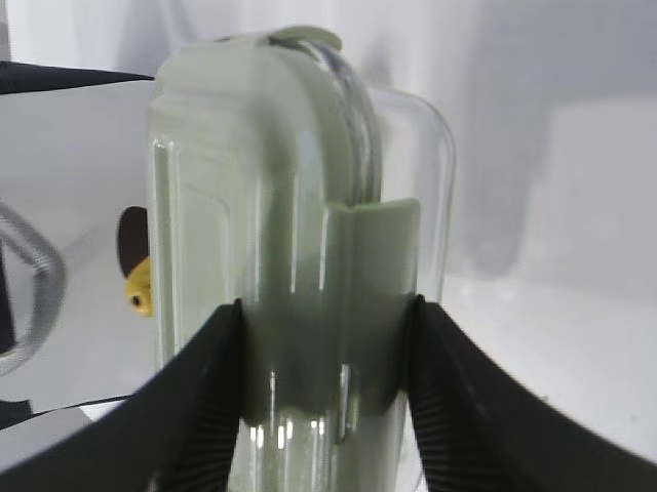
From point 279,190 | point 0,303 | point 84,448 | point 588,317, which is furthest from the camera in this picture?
point 0,303

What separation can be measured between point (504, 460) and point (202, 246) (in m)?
0.091

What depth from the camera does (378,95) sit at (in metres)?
0.235

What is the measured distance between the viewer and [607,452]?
63 mm

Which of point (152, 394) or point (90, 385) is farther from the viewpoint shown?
point (90, 385)

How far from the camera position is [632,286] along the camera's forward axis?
170 mm

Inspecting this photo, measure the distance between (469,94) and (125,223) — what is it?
0.797 feet

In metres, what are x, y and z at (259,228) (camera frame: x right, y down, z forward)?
(-0.014, 0.000, 0.102)

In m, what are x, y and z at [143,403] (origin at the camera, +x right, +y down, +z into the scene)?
(-0.028, 0.027, 0.077)

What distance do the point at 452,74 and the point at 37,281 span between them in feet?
0.767

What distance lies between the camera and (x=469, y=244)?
21.2 cm

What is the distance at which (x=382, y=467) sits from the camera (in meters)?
0.111

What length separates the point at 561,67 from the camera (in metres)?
0.178

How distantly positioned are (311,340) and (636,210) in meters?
0.127

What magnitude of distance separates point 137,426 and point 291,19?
254 millimetres

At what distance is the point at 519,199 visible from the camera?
0.194 meters

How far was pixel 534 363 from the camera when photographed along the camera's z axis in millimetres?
199

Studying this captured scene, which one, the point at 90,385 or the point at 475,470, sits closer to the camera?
the point at 475,470

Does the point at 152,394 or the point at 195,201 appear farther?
the point at 195,201

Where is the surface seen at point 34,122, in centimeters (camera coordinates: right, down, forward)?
(-18.6, -6.6, 31.9)

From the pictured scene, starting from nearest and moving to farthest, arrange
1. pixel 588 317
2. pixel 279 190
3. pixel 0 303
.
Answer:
pixel 279 190 → pixel 588 317 → pixel 0 303

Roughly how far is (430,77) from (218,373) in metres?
0.168

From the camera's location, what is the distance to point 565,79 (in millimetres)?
177
